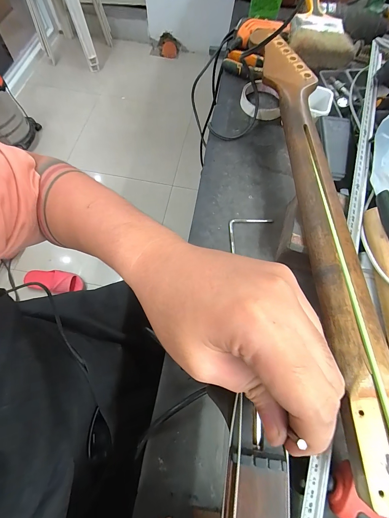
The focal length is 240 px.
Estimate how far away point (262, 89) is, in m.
0.442
